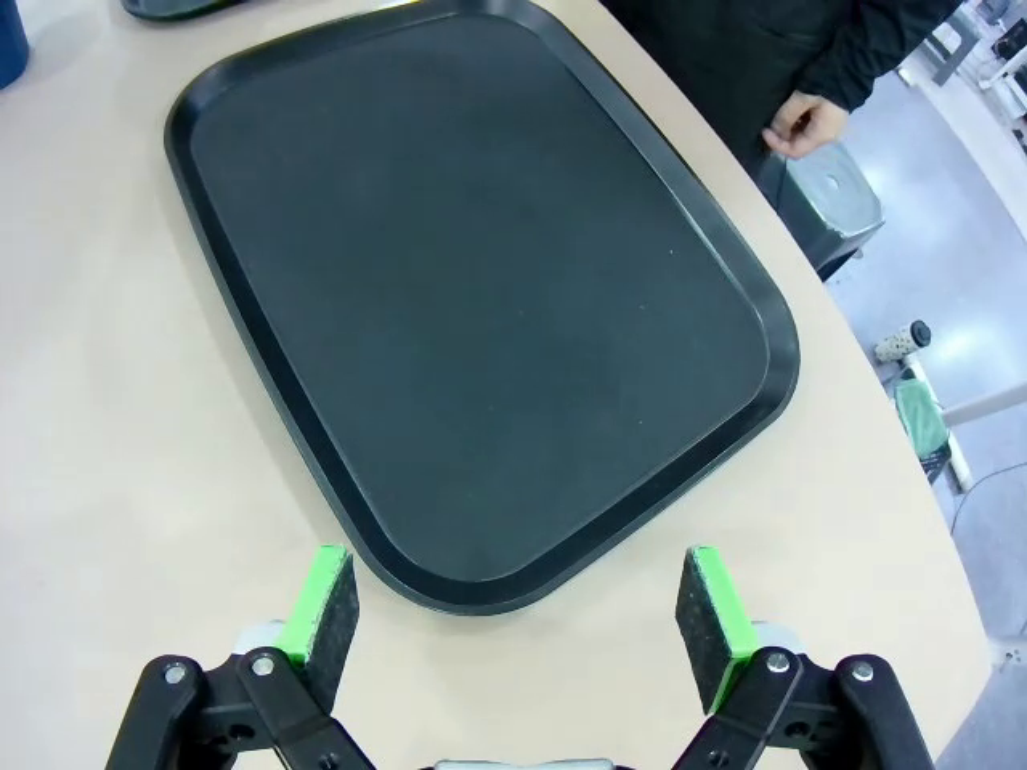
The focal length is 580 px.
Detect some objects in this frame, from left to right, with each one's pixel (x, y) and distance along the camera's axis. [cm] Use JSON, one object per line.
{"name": "black plastic tray", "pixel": [501, 326], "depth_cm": 27.7}
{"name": "gray trash bin", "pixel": [824, 199], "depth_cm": 105.4}

